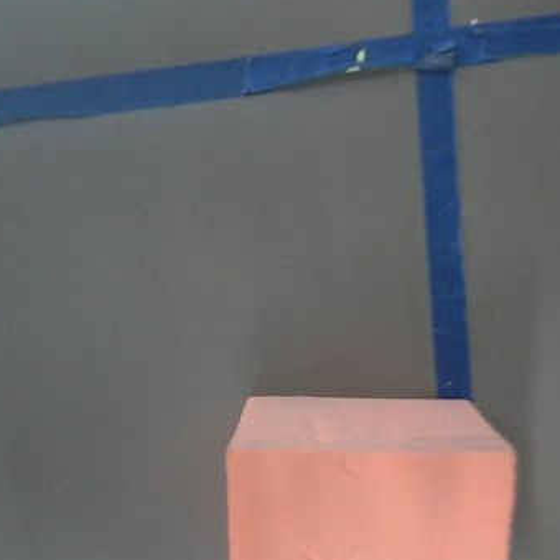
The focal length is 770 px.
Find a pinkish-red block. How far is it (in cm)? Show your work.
Position in the image: (371, 504)
Edge pixels: (230, 551), (507, 556)
Apparent span = √((507 - 230)² + (556 - 551)²) = 277 px
Physical span ≈ 5.9 cm
Distance from the camera = focal length · physical span / apparent span = 770 · 5.9 / 277 = 16.4 cm
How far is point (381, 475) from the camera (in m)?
0.160
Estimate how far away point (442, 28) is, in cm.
20.0
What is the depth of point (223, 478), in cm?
22.2
